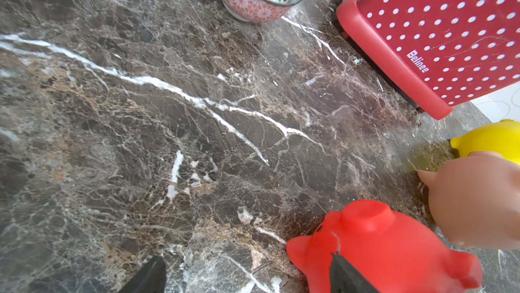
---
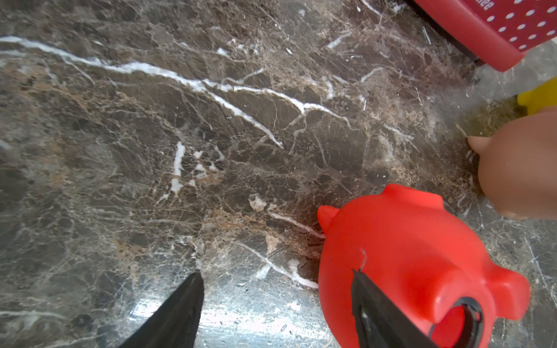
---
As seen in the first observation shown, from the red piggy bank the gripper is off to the left.
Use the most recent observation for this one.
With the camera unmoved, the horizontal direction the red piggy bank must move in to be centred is left.
